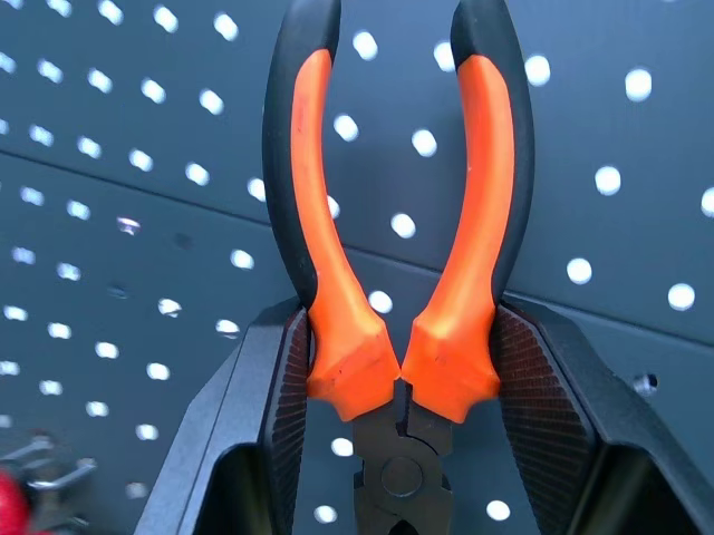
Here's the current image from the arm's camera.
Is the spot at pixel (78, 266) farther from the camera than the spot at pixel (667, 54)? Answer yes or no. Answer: yes
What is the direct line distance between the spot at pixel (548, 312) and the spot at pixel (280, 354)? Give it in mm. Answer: 47 mm
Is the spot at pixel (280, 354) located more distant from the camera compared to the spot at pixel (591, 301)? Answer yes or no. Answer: no
